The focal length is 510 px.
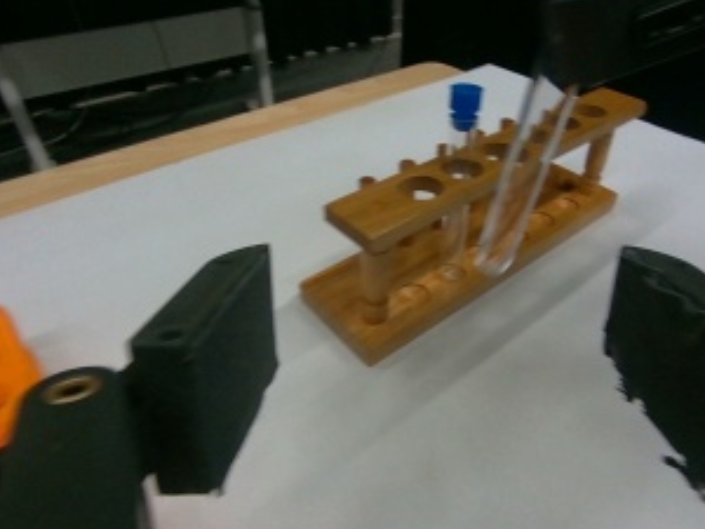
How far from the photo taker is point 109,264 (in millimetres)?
346

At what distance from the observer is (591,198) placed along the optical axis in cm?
36.5

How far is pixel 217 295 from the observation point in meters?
0.084

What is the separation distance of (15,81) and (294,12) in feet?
3.940

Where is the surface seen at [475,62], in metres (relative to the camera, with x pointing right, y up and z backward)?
(0.324, 0.529, -1.309)

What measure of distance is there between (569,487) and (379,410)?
0.093 metres

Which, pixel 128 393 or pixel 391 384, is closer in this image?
pixel 128 393

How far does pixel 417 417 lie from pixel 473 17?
1.259 metres

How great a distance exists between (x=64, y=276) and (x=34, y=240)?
0.052 m

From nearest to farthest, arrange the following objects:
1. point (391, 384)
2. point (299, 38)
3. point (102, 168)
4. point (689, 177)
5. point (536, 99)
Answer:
1. point (536, 99)
2. point (391, 384)
3. point (689, 177)
4. point (102, 168)
5. point (299, 38)

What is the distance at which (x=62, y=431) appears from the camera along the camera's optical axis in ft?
0.204

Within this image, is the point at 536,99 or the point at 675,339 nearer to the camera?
the point at 675,339

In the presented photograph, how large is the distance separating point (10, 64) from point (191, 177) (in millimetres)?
1405

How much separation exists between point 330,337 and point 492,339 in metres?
0.092

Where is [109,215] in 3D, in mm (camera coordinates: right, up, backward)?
(-178, 36, -390)

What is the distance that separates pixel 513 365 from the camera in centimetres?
27.0

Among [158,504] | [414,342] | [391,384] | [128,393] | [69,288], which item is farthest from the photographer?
[69,288]

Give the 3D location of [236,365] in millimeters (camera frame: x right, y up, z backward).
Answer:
(-19, -16, -85)

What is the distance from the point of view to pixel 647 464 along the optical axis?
8.81 inches

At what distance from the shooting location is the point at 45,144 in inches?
71.96

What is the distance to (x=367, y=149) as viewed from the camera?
1.507 feet

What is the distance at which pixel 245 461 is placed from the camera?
0.235 m
